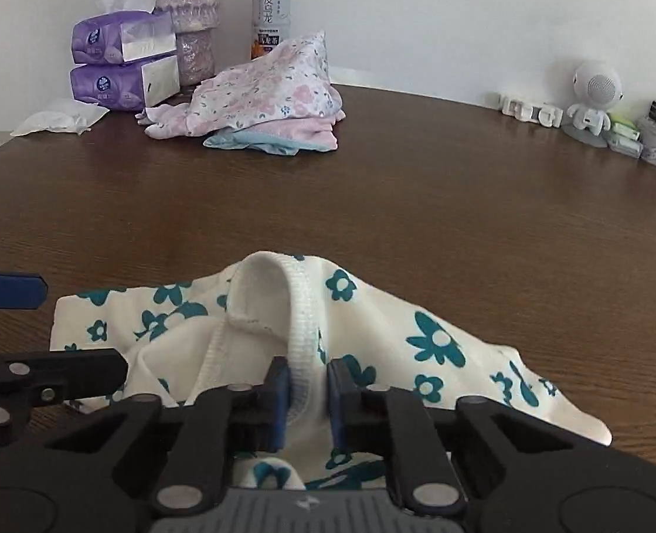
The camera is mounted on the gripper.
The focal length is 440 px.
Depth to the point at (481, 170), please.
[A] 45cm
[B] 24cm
A
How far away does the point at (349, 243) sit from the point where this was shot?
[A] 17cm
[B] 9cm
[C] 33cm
C
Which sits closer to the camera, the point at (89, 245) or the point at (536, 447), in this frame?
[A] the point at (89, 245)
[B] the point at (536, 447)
B
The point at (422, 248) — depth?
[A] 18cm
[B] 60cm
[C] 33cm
C
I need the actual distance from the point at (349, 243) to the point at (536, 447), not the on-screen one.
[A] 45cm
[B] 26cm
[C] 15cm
B
